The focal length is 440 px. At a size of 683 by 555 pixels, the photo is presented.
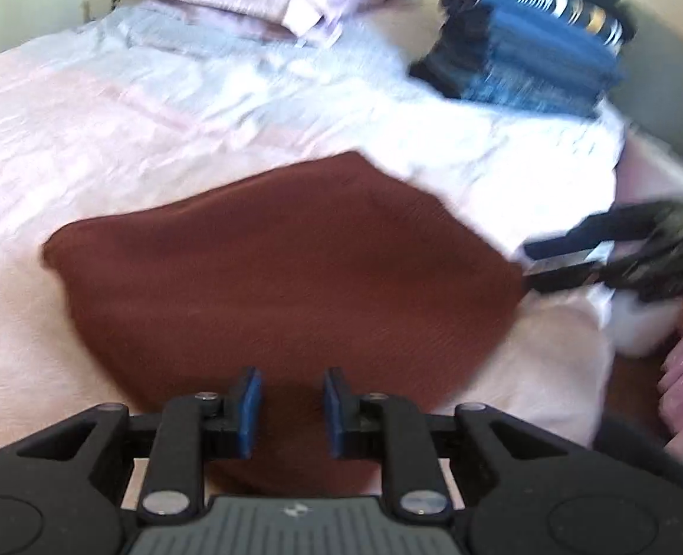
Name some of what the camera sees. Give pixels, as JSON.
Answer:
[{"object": "brown knit garment", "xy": [281, 272]}]

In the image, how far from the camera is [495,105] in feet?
2.33

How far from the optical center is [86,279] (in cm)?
20.5

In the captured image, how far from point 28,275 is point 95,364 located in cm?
11.5

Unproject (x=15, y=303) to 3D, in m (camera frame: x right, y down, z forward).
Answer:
(-0.224, 0.019, 0.242)

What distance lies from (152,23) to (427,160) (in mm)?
930

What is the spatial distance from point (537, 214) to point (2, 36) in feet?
7.30

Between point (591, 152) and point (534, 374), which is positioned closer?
point (534, 374)

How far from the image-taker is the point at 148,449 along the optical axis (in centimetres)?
8.6

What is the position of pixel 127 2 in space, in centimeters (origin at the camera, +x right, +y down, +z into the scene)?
(-70.4, -94.2, 114.5)

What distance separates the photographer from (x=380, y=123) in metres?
0.54

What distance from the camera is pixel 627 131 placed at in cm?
85.8

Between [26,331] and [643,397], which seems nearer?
[26,331]

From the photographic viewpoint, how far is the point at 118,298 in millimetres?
201

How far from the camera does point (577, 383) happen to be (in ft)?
0.81

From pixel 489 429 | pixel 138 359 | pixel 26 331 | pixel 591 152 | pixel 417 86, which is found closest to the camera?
pixel 489 429

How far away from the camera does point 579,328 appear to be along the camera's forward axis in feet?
0.93

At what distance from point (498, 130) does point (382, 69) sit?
1.060 feet
